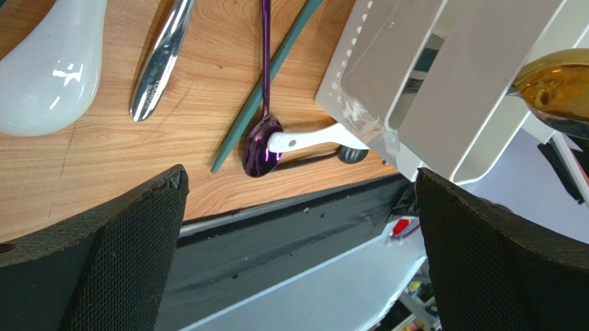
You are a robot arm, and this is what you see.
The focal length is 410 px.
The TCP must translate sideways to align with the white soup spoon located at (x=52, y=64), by 101 mm to the left.
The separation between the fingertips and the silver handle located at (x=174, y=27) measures 106 mm.
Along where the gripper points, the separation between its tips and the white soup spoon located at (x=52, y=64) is 41 mm.
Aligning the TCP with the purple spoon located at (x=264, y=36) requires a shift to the left.
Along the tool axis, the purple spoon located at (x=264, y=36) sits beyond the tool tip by 117 mm.
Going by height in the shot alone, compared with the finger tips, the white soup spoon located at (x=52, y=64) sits higher.
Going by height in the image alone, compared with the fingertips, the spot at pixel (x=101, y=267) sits lower.
